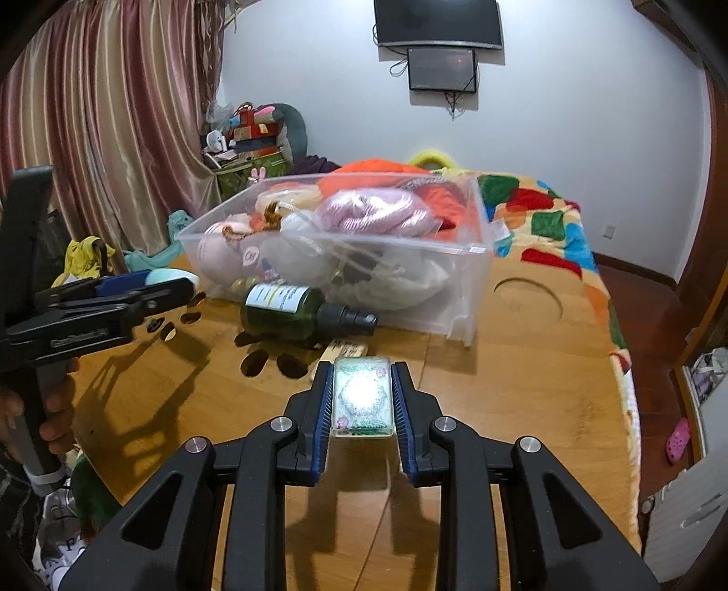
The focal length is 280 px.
which is nearer, the small green patterned box near (363, 398) or the table near (523, 409) Answer: small green patterned box
How far away from the viewer does the surface at (594, 347) sit in mm? Answer: 169
Tell me whether the bin near (473, 268) is closer to the camera than the dark green spray bottle near (300, 312). Yes or no? Answer: Yes.
Please report the distance between the lens and the surface at (397, 490). [mm] Answer: 119
